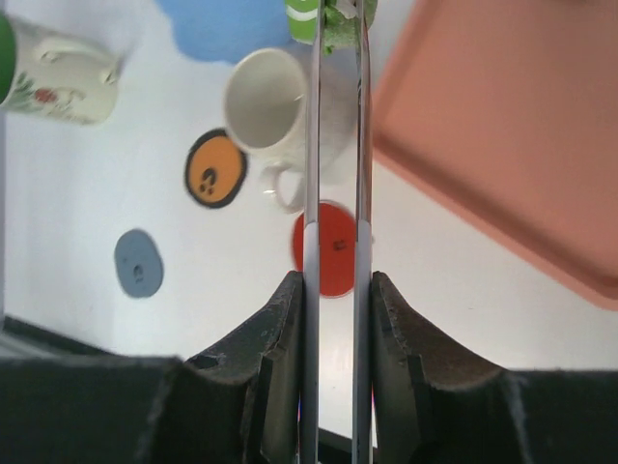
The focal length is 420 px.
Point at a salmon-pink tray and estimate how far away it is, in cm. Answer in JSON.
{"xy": [561, 110], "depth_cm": 27.8}
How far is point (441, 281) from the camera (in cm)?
33.4
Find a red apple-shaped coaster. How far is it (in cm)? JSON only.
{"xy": [336, 232], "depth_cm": 37.7}
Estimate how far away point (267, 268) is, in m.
0.41
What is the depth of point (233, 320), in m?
0.44
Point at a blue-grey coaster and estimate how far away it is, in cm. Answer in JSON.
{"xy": [140, 270], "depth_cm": 50.5}
